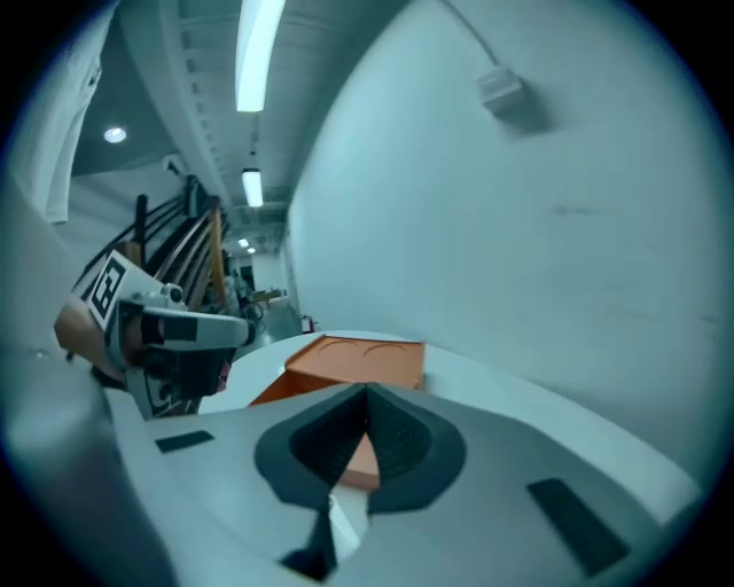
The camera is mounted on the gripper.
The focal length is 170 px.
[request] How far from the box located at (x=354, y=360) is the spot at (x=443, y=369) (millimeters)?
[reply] about 199 millimeters
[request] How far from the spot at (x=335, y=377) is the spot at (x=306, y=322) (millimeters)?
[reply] about 1866 millimeters
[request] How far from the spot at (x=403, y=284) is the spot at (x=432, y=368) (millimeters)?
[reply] about 279 millimeters
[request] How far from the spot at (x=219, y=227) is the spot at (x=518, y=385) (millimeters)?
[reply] about 3479 millimeters
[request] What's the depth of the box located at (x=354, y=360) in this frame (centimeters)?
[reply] about 30.4 centimeters
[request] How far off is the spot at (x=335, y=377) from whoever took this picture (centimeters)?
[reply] about 25.7 centimeters
